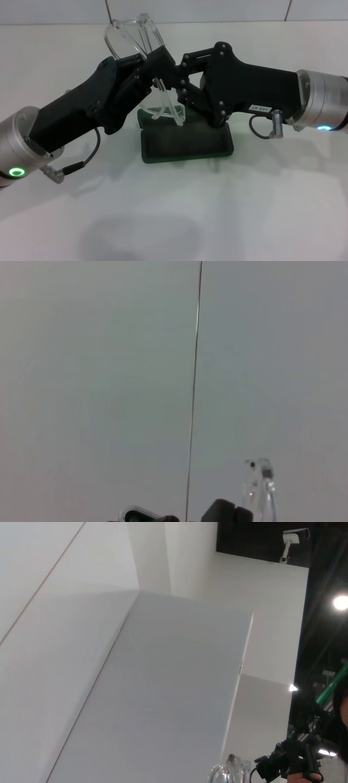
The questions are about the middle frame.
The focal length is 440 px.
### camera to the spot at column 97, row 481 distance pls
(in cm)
70.1 cm from the camera.

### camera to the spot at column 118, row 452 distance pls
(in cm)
71.1 cm from the camera.

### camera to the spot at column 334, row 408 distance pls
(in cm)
74.1 cm from the camera.

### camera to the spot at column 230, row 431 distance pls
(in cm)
72.7 cm from the camera.

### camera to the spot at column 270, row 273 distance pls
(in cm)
76.9 cm from the camera.

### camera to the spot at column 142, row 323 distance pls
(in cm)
74.9 cm from the camera.

